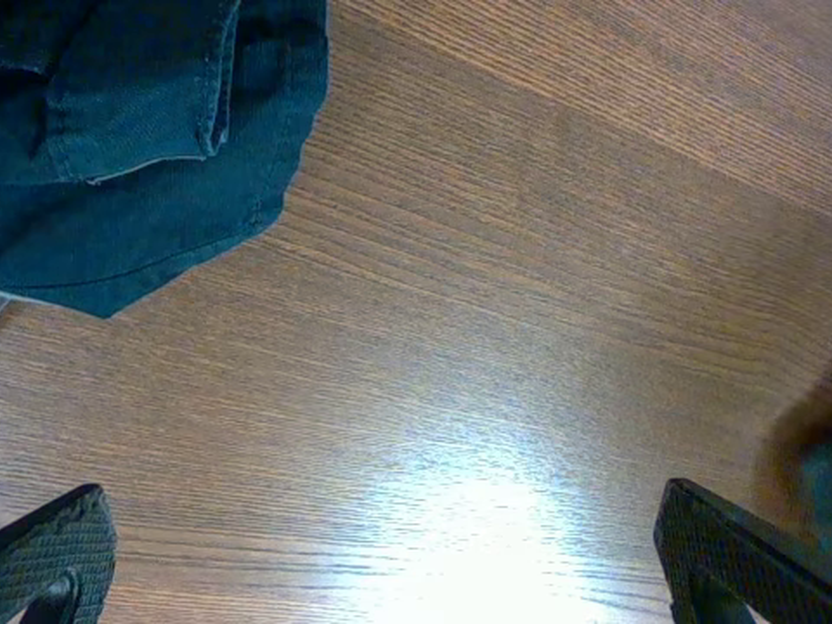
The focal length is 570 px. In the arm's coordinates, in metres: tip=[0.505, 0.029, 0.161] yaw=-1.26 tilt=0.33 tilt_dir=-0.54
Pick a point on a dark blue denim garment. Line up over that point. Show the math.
Dark blue denim garment: at (94, 141)
Where the gripper would land: (295, 301)
Gap right in the image ≈ -0.052 m
Gap up in the image ≈ 0.063 m
Image right, in the arm's axes = (cos(yaw), sin(yaw)) = (cos(-1.26), sin(-1.26)) = (0.306, -0.952)
Image up, in the arm's axes = (-sin(yaw), cos(yaw)) = (0.952, 0.306)
Move = gap right · image right + gap up · image up = -0.052 · (0.306, -0.952) + 0.063 · (0.952, 0.306) = (0.044, 0.069) m
Goal = tip + move = (0.505, 0.029) + (0.044, 0.069) = (0.549, 0.098) m
Length of the move = √(0.044² + 0.069²) = 0.082 m
Lined up to begin with (within 0.02 m)? 0.082 ≥ 0.02, so no
